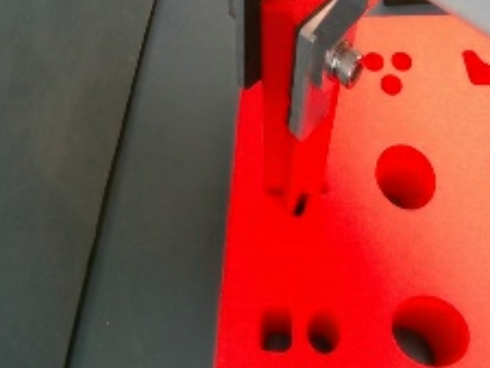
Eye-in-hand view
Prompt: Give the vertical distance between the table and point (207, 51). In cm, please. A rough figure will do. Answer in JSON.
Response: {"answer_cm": 0}

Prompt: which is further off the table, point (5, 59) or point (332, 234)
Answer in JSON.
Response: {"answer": "point (5, 59)"}

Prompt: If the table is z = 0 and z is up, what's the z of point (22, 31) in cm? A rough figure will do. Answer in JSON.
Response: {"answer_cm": 8}

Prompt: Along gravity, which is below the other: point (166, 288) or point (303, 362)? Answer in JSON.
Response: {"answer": "point (166, 288)"}

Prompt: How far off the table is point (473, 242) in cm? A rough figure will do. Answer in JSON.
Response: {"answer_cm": 5}

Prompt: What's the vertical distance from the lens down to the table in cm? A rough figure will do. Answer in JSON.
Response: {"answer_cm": 24}

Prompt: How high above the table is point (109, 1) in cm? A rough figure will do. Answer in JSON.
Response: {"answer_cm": 4}

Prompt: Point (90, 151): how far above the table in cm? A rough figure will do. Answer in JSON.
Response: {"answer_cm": 2}

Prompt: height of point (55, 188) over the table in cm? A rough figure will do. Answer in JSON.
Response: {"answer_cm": 4}

